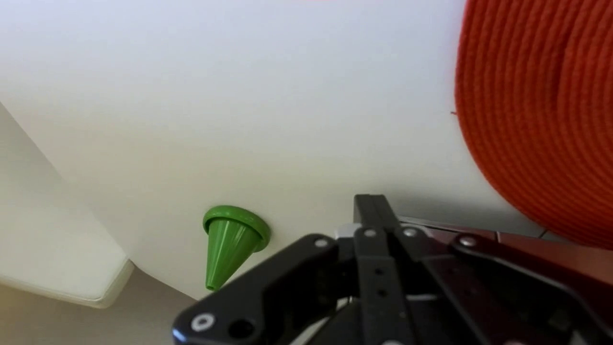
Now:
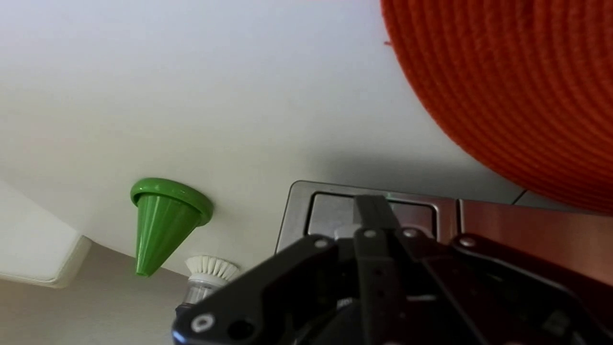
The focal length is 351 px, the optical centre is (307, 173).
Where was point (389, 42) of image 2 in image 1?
[455, 112]
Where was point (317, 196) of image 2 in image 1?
hidden
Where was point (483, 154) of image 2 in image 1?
[514, 198]
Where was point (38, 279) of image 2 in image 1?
[84, 297]
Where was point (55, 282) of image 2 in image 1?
[100, 301]
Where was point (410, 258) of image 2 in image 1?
on the gripper
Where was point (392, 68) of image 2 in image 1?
[453, 130]
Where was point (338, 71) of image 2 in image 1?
[412, 129]
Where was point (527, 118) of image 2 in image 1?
[549, 172]
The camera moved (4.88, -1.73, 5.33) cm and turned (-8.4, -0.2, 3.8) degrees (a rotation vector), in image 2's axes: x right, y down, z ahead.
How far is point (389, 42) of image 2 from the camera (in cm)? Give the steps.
Match in image 1: (455, 112)
Lens distortion: small
With the camera's turn undone = (455, 112) rotated by (8.4, 0.2, -3.8) degrees = (456, 47)
Disparity in x = 456 - 389 = 67 px
Pixels from centre = 456 - 307 = 149 px
Depth = (focal length · move right - pixels from centre · move ahead) / disparity = (351 · 4.88 - 149 · 5.33) / 67 = (1712.88 - 794.17) / 67 = 918.71 / 67 = 13.7 cm
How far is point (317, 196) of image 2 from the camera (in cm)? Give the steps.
Match in image 1: hidden, so can't triangulate
Depth by eye ≈ 19.0 cm
